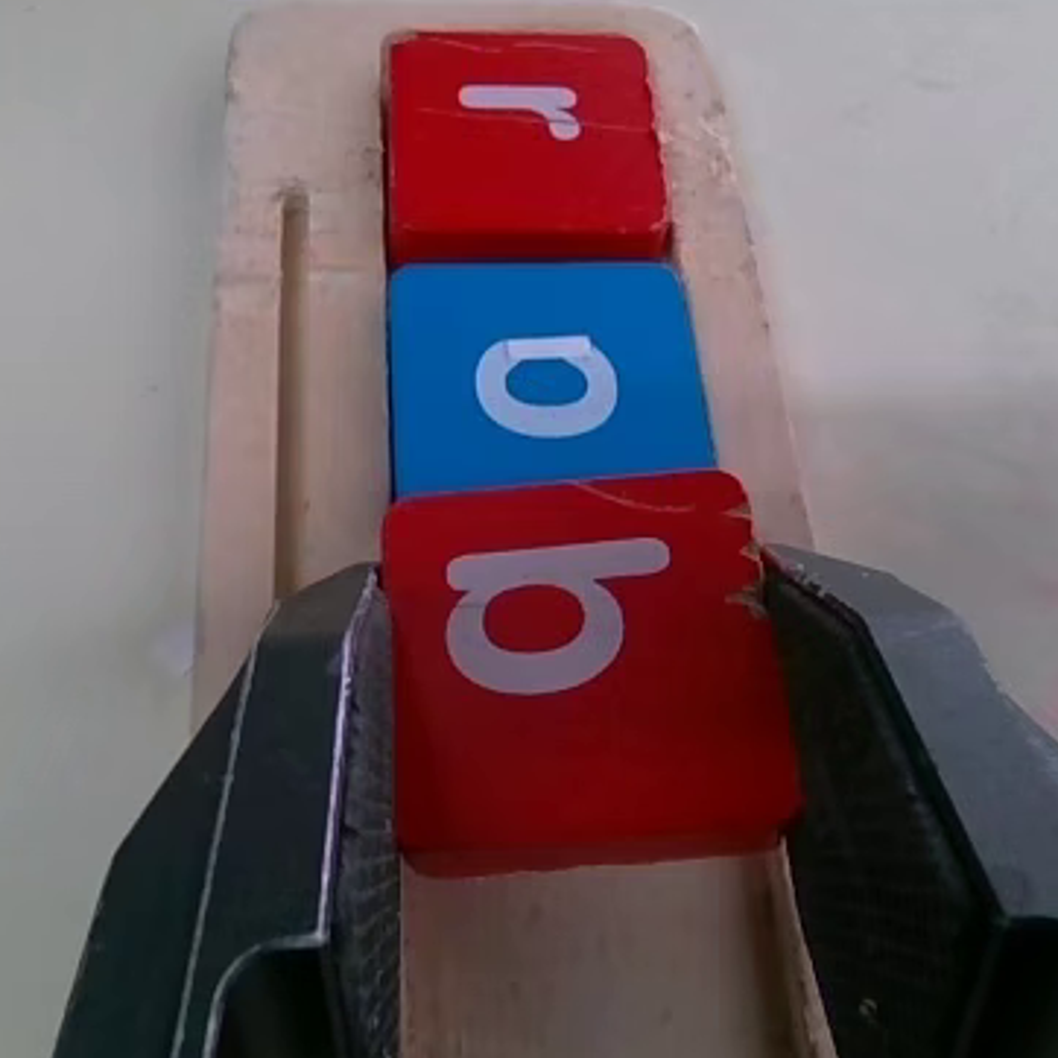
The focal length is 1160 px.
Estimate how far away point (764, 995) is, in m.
0.095
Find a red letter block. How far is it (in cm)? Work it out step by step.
Position in the image: (588, 670)
Edges: (567, 486), (602, 862)
Size in the image = √((602 − 567)² + (862 − 486)²) = 378 px
Physical size ≈ 3.1 cm
Depth = focal length × physical size ÷ size in the image = 1160 × 3.1 ÷ 378 = 9.5 cm
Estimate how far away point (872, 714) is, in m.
0.071
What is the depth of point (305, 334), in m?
0.124
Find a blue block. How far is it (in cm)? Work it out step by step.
Position in the image: (536, 372)
Edges: (390, 382), (696, 354)
Size in the image = √((696 − 390)² + (382 − 354)²) = 307 px
Physical size ≈ 3.2 cm
Depth = focal length × physical size ÷ size in the image = 1160 × 3.2 ÷ 307 = 12.1 cm
